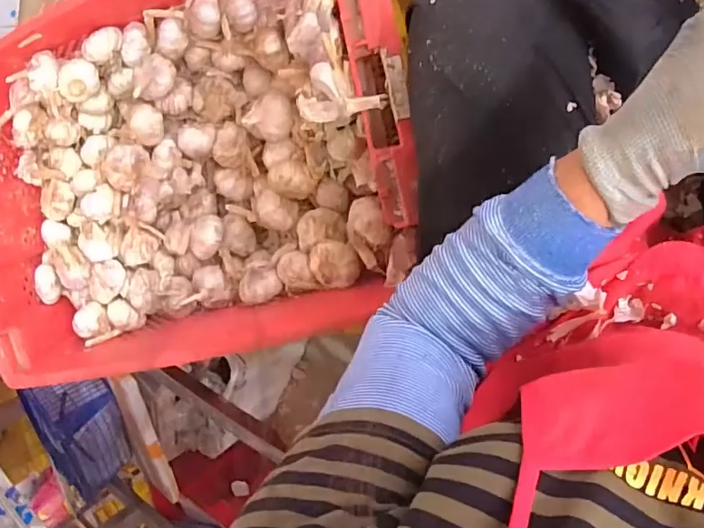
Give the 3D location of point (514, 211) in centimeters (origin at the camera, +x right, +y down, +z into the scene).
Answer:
(9.1, -3.0, 30.6)

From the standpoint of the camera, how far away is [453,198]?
421mm

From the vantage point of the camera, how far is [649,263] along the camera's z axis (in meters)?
0.402

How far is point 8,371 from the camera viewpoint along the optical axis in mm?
660

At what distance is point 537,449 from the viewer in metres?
0.233

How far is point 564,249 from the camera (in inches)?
11.55

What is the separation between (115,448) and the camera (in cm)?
106.4

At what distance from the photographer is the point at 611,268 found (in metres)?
0.413

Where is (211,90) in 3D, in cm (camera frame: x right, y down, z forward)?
(-18.9, -21.8, 68.5)

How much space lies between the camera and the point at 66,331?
0.739 metres

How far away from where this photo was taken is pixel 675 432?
0.201 meters
